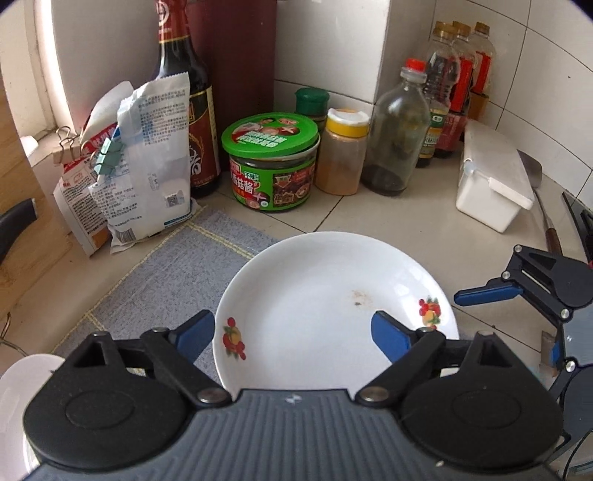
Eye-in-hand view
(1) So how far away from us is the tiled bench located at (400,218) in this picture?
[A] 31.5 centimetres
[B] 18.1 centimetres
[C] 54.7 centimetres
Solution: [A] 31.5 centimetres
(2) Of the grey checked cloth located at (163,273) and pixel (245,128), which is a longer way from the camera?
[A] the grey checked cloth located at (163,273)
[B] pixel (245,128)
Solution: [B] pixel (245,128)
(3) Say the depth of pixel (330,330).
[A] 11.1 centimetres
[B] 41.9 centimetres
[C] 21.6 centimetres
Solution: [C] 21.6 centimetres
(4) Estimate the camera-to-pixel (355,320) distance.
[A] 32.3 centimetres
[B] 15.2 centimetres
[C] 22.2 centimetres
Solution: [C] 22.2 centimetres
